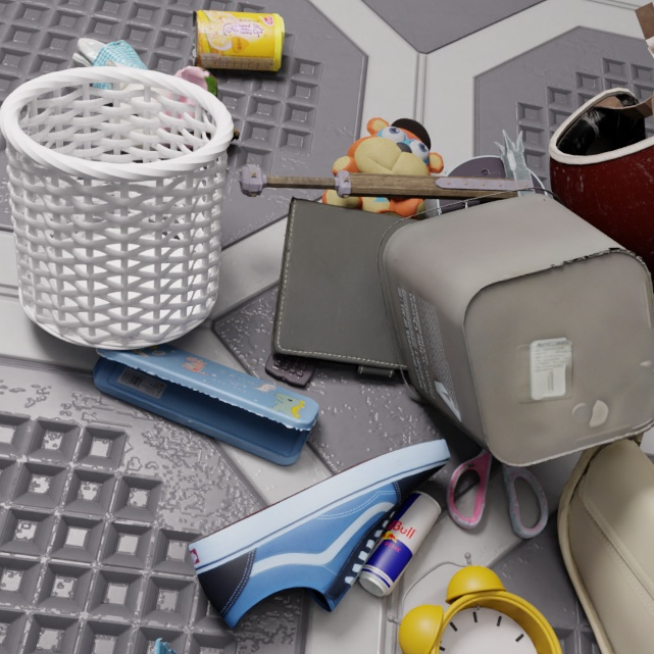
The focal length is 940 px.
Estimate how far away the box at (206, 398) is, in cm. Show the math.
Opposite edges: (98, 352), (309, 436)
Physical size ≈ 20.7 cm
Apparent size = √((309 - 98)² + (436 - 352)²) = 227 px
Distance from the camera = focal length · physical size / apparent size = 940 · 20.7 / 227 = 85.7 cm
